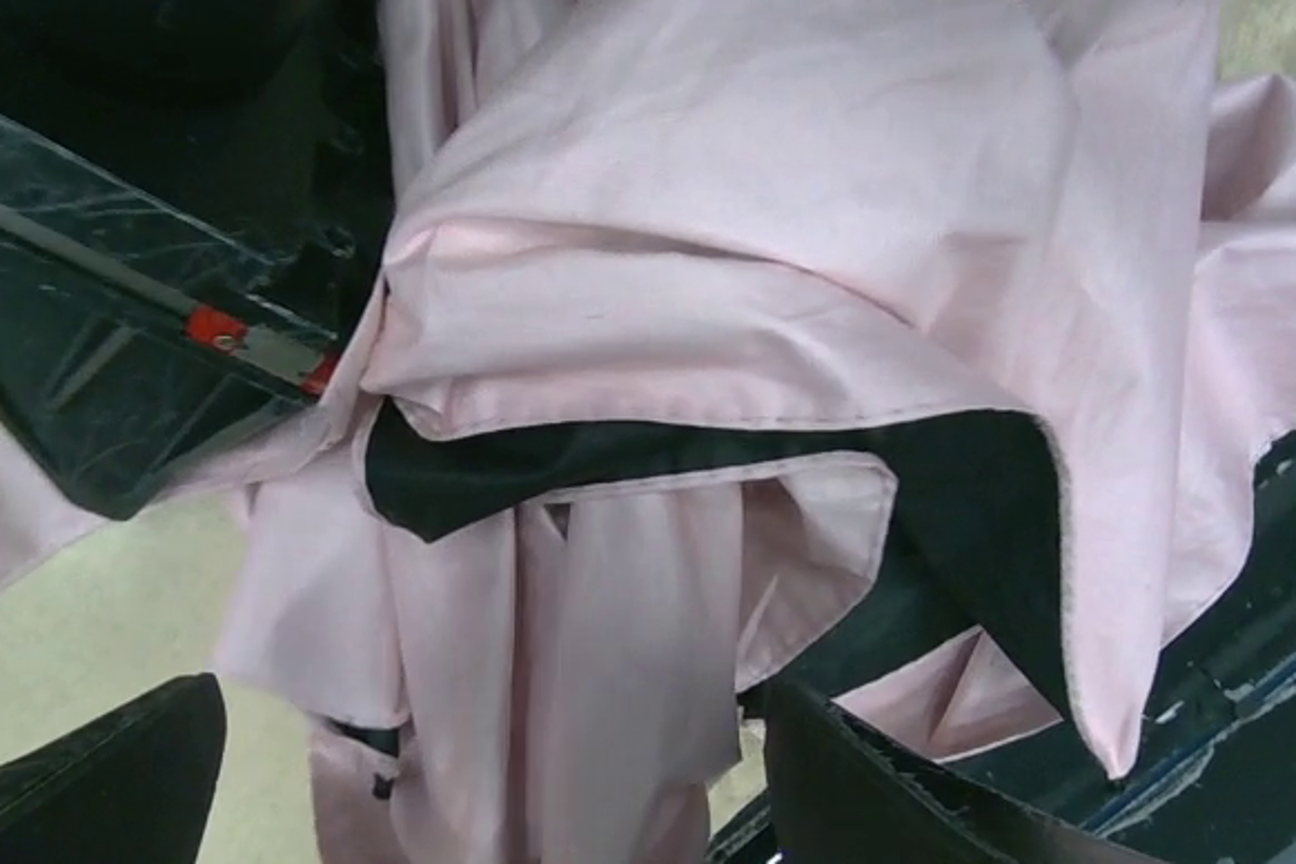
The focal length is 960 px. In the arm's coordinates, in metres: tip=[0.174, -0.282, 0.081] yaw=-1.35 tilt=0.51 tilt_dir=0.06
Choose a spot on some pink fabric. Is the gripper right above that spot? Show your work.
Pink fabric: pixel (784, 212)
Going straight down, the gripper lands at: (490, 697)
Offset right in the picture ≈ 0.030 m
Offset up in the picture ≈ 0.071 m
Picture right, in the arm's axes = (cos(yaw), sin(yaw)) = (cos(-1.35), sin(-1.35)) = (0.219, -0.976)
Picture up, in the arm's axes = (-sin(yaw), cos(yaw)) = (0.976, 0.219)
Move = offset right × picture right + offset up × picture up = 0.030 × (0.219, -0.976) + 0.071 × (0.976, 0.219) = (0.076, -0.014) m
Target = tip + move = (0.174, -0.282) + (0.076, -0.014) = (0.250, -0.296) m
Distance to move = √(0.076² + (-0.014)²) = 0.077 m
Lined up (within 0.02 m)? 0.077 ≥ 0.02, so no
